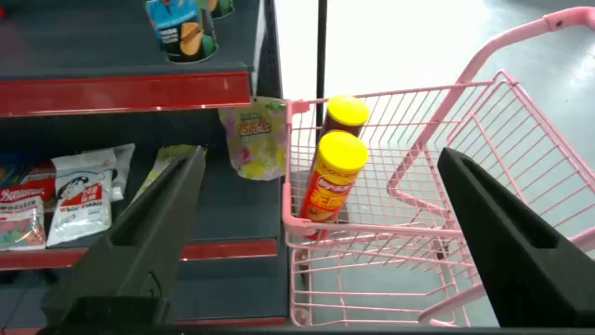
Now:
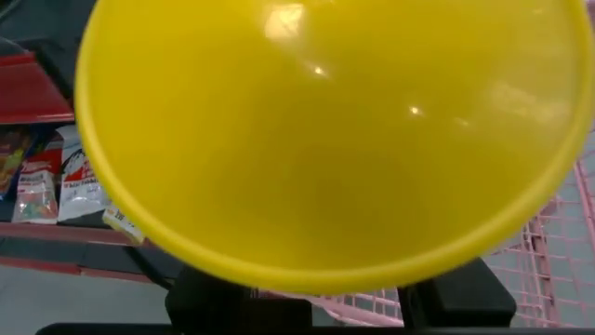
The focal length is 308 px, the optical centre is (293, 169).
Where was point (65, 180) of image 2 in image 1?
[62, 204]
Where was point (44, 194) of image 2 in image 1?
[33, 220]
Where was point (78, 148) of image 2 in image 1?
[76, 176]
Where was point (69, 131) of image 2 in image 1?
[65, 161]
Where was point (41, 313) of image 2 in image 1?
out of view
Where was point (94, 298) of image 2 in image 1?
out of view
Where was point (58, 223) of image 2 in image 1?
[47, 248]
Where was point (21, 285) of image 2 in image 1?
out of view
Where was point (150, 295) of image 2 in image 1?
out of view
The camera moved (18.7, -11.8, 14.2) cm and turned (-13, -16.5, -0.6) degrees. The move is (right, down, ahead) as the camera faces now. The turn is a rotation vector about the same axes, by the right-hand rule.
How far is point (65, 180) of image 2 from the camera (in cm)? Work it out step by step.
Match in image 1: (62, 204)
Lens distortion: small
Without the rotation = (62, 204) rotated by (13, 16.5, 0.6) degrees = (179, 132)
Shift in x = 179 - 65 = 114 px
Pixels from centre = 179 - 293 = -114 px
Depth = (focal length * move right - pixels from centre * move ahead) / shift = (308 * 18.7 - (-114) * 14.2) / 114 = (5759.6 - (-1618.8)) / 114 = 7378.4 / 114 = 64.7 cm
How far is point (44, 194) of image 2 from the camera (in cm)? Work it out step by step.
Match in image 1: (33, 220)
Lens distortion: small
Without the rotation = (33, 220) rotated by (13, 16.5, 0.6) degrees = (160, 145)
Shift in x = 160 - 44 = 116 px
Pixels from centre = 160 - 293 = -133 px
Depth = (focal length * move right - pixels from centre * move ahead) / shift = (308 * 18.7 - (-133) * 14.2) / 116 = (5759.6 - (-1888.6)) / 116 = 7648.2 / 116 = 65.9 cm
